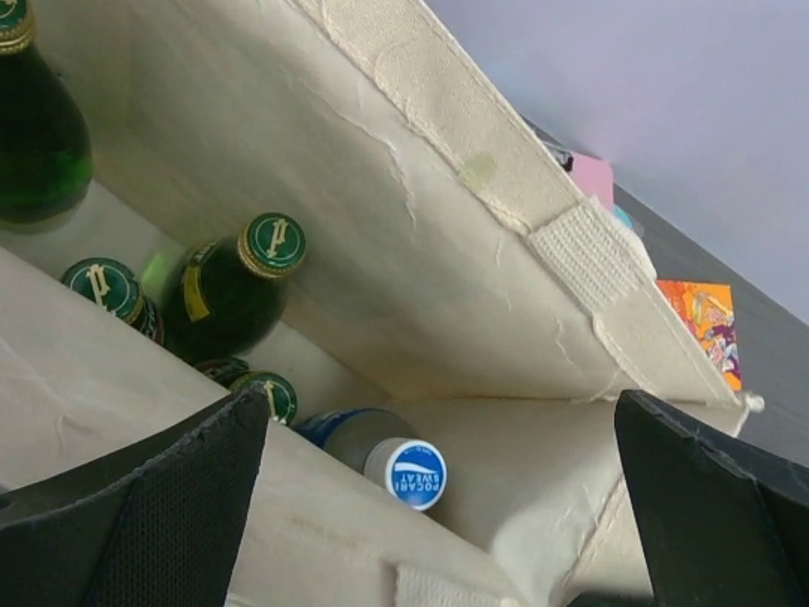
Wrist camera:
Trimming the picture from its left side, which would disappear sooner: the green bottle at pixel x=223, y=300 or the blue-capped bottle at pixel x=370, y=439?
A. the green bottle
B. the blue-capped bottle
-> A.
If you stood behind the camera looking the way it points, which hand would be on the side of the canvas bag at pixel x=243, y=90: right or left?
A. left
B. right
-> A.
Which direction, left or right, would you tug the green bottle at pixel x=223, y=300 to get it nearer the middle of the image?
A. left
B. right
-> B.
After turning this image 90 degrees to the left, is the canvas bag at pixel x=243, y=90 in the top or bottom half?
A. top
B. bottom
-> B.
